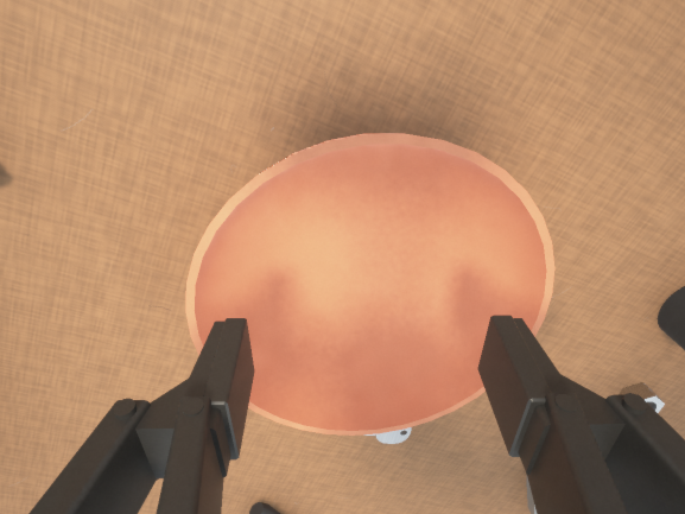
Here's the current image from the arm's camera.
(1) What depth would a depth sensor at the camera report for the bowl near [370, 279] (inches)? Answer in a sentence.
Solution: The z-distance from the camera to the bowl near [370, 279] is 7.7 in.
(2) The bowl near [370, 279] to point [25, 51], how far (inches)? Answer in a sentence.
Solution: The bowl near [370, 279] and point [25, 51] sit about 5.9 in from each other.
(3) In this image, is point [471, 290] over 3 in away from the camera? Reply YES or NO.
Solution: YES
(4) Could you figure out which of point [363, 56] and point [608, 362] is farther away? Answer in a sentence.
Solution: Ranking point [363, 56] and point [608, 362] by depth, the farther comes out as point [608, 362].
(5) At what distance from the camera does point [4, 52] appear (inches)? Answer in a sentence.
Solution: The depth at point [4, 52] is 5.5 in.
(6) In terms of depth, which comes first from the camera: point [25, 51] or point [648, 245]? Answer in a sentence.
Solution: Of point [648, 245] and point [25, 51], the one nearer the lens is point [25, 51].
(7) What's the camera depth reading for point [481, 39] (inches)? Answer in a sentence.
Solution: In this image, the depth of point [481, 39] is roughly 6.0 in.
